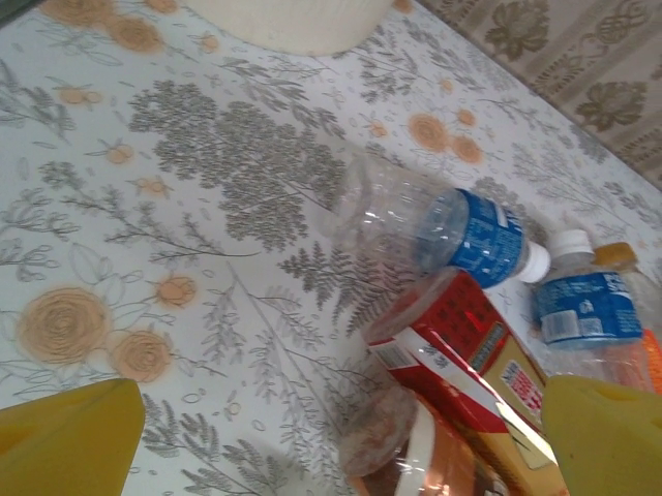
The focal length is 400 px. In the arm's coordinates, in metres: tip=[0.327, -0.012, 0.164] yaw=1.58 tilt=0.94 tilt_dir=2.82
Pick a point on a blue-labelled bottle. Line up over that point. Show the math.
Blue-labelled bottle: pixel (398, 216)
Where the gripper would land: (231, 413)
Error right in the image ≈ 0.077 m
Error up in the image ≈ 0.106 m
Image right, in the arm's axes = (cos(yaw), sin(yaw)) = (cos(1.58), sin(1.58)) = (-0.009, 1.000)
Image up, in the arm's axes = (-sin(yaw), cos(yaw)) = (-1.000, -0.009)
Move = error right * image right + error up * image up = 0.077 * (-0.009, 1.000) + 0.106 * (-1.000, -0.009) = (-0.107, 0.076) m
Goal = tip + move = (0.327, -0.012) + (-0.107, 0.076) = (0.220, 0.064) m
Length of the move = sqrt((-0.107)^2 + 0.076^2) = 0.131 m
Already lined up (within 0.02 m)? 0.131 >= 0.02, so no
